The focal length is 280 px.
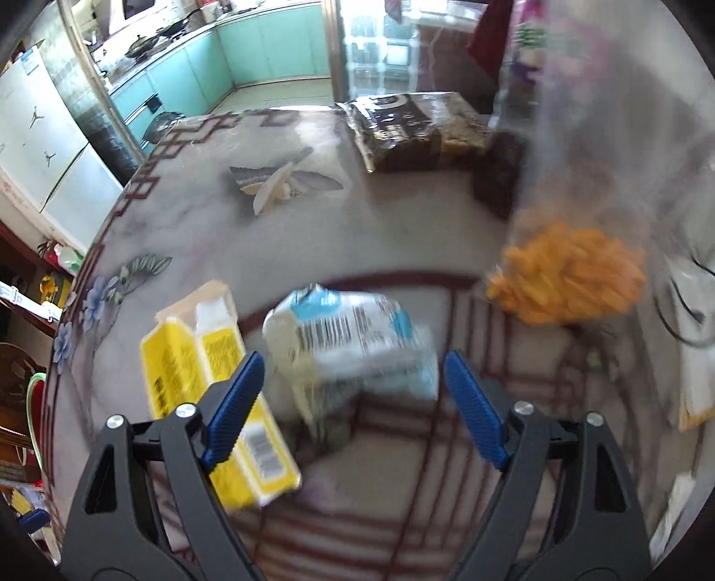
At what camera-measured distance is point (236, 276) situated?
19.3cm

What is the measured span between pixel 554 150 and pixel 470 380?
0.099 meters

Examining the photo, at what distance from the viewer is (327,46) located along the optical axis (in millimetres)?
555

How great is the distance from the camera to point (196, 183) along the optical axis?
248mm

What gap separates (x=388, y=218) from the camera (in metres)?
0.208

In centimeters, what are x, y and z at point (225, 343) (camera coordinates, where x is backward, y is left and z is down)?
(-14.0, 7.3, 3.5)

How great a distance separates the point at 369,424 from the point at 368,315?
65 millimetres

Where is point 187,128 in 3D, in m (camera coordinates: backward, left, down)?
(-0.309, 0.254, -0.227)

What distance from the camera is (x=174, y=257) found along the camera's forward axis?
0.678 feet

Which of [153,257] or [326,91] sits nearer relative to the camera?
[153,257]

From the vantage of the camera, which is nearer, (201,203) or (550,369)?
(550,369)

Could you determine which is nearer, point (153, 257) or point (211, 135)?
point (153, 257)

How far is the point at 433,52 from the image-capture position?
0.510 metres

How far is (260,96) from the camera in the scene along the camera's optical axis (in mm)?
1807

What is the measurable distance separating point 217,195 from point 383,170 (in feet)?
0.521

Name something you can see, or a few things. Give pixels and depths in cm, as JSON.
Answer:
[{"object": "dark packet", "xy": [411, 130], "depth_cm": 20.7}, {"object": "yellow box", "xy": [201, 371], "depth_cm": 12.3}]

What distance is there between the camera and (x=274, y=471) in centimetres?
11.0

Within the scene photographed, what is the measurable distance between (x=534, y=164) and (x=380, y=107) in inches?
7.68
